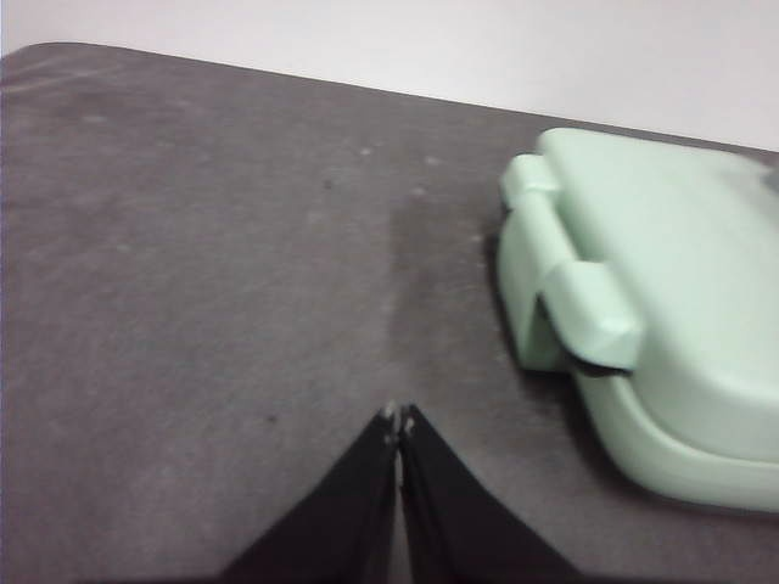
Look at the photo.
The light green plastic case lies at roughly 0.238 m from the camera.
